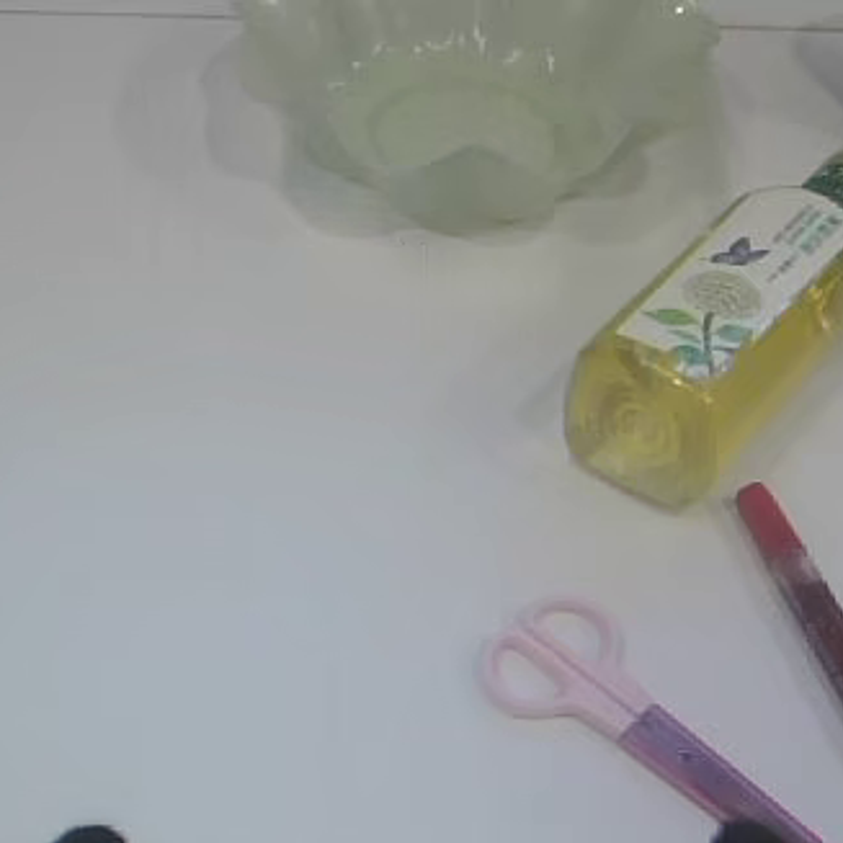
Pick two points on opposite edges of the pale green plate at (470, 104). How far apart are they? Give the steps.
True span: about 18.6 cm
Opposite edges: (287, 117), (687, 117)
Span in the image = 687 - 287 = 400 px
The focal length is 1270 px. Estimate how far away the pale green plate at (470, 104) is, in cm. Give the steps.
Distance from the camera = focal length * true span / span in the image = 1270 * 18.6 / 400 = 59.1 cm
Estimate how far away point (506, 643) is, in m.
0.424
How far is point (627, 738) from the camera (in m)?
0.401
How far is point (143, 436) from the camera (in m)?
0.481
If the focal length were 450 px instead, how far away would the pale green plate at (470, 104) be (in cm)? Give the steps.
Distance from the camera = focal length * true span / span in the image = 450 * 18.6 / 400 = 20.9 cm
